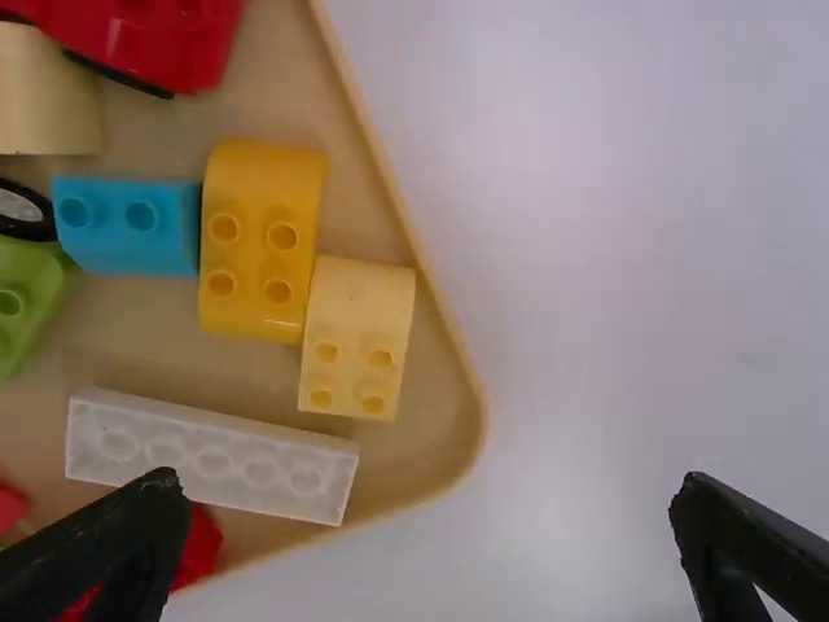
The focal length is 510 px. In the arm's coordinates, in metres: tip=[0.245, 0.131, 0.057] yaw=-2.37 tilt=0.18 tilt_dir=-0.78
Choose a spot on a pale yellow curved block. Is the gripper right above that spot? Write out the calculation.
Pale yellow curved block: pixel (359, 342)
Where the gripper would land: (428, 347)
Gap right in the picture: about -0.020 m
Gap up in the picture: about 0.010 m
Picture right, in the arm's axes = (cos(yaw), sin(yaw)) = (cos(-2.37), sin(-2.37)) = (-0.717, -0.697)
Picture up, in the arm's axes = (-sin(yaw), cos(yaw)) = (0.697, -0.717)
Move = gap right * picture right + gap up * picture up = -0.020 * (-0.717, -0.697) + 0.010 * (0.697, -0.717) = (0.021, 0.007) m
New position = tip + move = (0.245, 0.131) + (0.021, 0.007) = (0.266, 0.138) m
Length of the move = sqrt(0.021^2 + 0.007^2) = 0.022 m
Lined up (within 0.02 m)? 0.022 >= 0.02, so no
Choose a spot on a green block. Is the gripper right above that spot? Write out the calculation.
Green block: pixel (29, 292)
Where the gripper would land: (428, 347)
Gap right in the picture: about -0.115 m
Gap up in the picture: about 0.027 m
Picture right, in the arm's axes = (cos(yaw), sin(yaw)) = (cos(-2.37), sin(-2.37)) = (-0.717, -0.697)
Picture up, in the arm's axes = (-sin(yaw), cos(yaw)) = (0.697, -0.717)
Move = gap right * picture right + gap up * picture up = -0.115 * (-0.717, -0.697) + 0.027 * (0.697, -0.717) = (0.101, 0.061) m
New position = tip + move = (0.245, 0.131) + (0.101, 0.061) = (0.346, 0.192) m
Length of the move = sqrt(0.101^2 + 0.061^2) = 0.118 m
Lined up (within 0.02 m)? 0.118 >= 0.02, so no
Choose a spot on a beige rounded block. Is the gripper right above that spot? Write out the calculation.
Beige rounded block: pixel (51, 91)
Where the gripper would land: (428, 347)
Gap right in the picture: about -0.101 m
Gap up in the picture: about 0.081 m
Picture right, in the arm's axes = (cos(yaw), sin(yaw)) = (cos(-2.37), sin(-2.37)) = (-0.717, -0.697)
Picture up, in the arm's axes = (-sin(yaw), cos(yaw)) = (0.697, -0.717)
Move = gap right * picture right + gap up * picture up = -0.101 * (-0.717, -0.697) + 0.081 * (0.697, -0.717) = (0.129, 0.012) m
New position = tip + move = (0.245, 0.131) + (0.129, 0.012) = (0.374, 0.143) m
Length of the move = sqrt(0.129^2 + 0.012^2) = 0.130 m
Lined up (within 0.02 m)? 0.130 >= 0.02, so no
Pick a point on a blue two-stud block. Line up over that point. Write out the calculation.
Blue two-stud block: pixel (124, 224)
Where the gripper would land: (428, 347)
Gap right in the picture: about -0.078 m
Gap up in the picture: about 0.047 m
Picture right, in the arm's axes = (cos(yaw), sin(yaw)) = (cos(-2.37), sin(-2.37)) = (-0.717, -0.697)
Picture up, in the arm's axes = (-sin(yaw), cos(yaw)) = (0.697, -0.717)
Move = gap right * picture right + gap up * picture up = -0.078 * (-0.717, -0.697) + 0.047 * (0.697, -0.717) = (0.089, 0.021) m
New position = tip + move = (0.245, 0.131) + (0.089, 0.021) = (0.334, 0.152) m
Length of the move = sqrt(0.089^2 + 0.021^2) = 0.091 m
Lined up before the move (within 0.02 m)? 0.091 >= 0.02, so no
